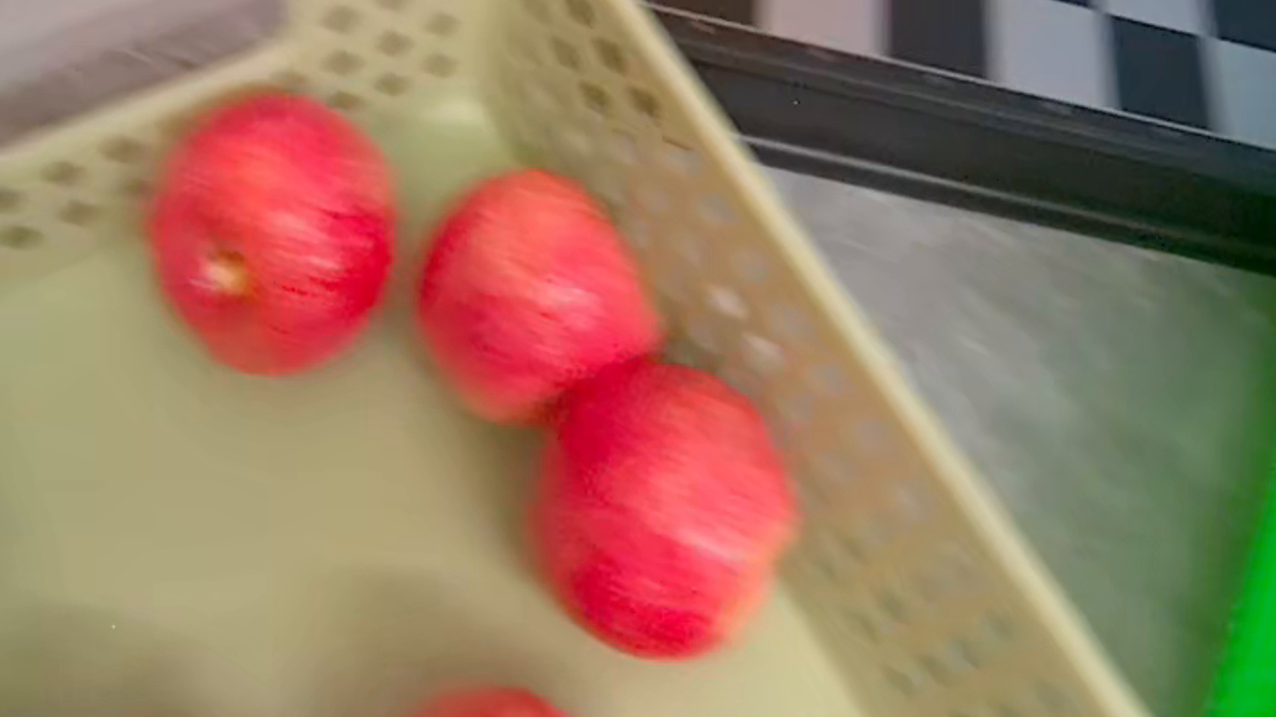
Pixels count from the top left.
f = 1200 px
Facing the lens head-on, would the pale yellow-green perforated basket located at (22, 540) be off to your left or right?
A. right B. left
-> A
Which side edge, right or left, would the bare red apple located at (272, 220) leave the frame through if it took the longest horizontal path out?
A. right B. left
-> A
